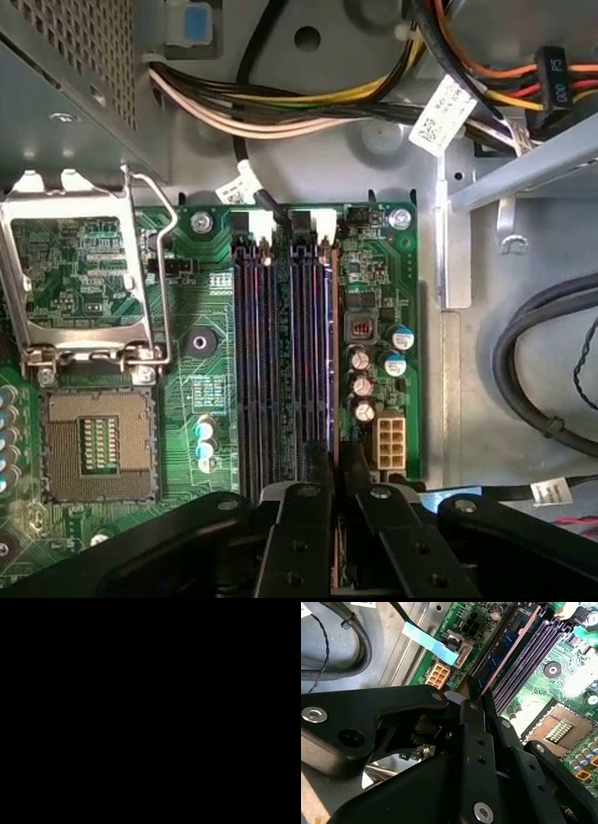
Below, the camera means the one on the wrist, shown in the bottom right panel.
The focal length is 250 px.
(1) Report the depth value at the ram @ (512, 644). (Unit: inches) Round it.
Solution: Depth: 5 in.
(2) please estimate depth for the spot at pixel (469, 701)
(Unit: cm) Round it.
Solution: 13 cm.
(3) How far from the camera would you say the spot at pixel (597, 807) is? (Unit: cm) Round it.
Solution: That's 9 cm.
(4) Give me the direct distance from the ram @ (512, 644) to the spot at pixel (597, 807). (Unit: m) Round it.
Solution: My estimate is 0.09 m.
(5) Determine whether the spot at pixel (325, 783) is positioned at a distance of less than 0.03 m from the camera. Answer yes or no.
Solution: No
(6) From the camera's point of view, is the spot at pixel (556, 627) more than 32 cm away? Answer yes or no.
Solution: No
